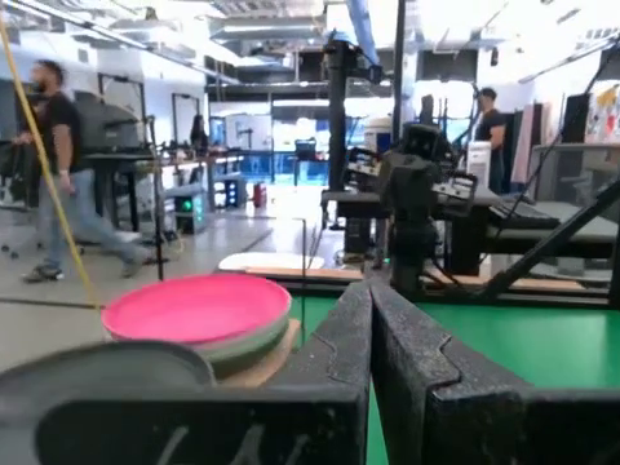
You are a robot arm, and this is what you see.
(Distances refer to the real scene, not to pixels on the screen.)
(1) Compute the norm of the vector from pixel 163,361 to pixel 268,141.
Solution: ~5.22 meters.
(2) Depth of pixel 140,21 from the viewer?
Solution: ~5.06 meters.
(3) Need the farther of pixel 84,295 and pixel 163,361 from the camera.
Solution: Pixel 84,295.
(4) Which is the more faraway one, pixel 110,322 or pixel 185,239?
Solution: Pixel 185,239.
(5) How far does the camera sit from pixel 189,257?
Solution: ~4.00 meters.
